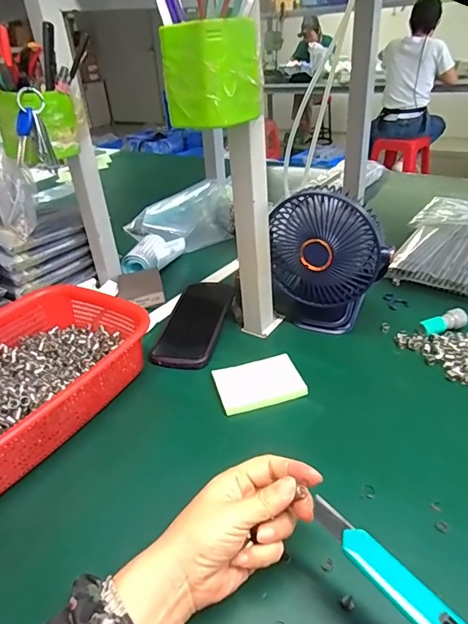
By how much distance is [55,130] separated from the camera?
1.871 feet

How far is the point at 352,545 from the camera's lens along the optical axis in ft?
0.880

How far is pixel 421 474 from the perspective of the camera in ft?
1.318

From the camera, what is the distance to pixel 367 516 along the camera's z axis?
14.61 inches

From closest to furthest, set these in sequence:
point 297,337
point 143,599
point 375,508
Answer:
1. point 143,599
2. point 375,508
3. point 297,337

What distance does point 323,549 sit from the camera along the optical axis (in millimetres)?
347

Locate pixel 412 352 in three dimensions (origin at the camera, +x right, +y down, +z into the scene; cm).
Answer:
(22.3, 5.0, 55.1)

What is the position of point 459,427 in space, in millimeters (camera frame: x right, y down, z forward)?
(227, 116, 443)

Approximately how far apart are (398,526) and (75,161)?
61.3 cm

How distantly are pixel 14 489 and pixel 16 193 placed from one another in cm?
41.3

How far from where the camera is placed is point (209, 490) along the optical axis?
1.046ft

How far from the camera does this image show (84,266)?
29.55 inches

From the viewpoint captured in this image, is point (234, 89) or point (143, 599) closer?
point (143, 599)

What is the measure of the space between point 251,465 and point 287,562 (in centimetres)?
8.4

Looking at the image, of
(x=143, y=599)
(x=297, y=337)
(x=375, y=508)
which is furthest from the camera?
(x=297, y=337)

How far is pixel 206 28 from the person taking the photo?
358mm

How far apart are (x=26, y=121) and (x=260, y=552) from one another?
526 millimetres

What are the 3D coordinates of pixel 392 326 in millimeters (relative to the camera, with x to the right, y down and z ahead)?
(213, 19, 595)

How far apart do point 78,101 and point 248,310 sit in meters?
0.377

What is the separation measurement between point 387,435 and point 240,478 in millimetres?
188

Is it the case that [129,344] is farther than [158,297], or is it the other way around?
[158,297]

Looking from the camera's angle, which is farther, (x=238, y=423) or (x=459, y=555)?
(x=238, y=423)

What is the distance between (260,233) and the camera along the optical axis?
53.3 centimetres
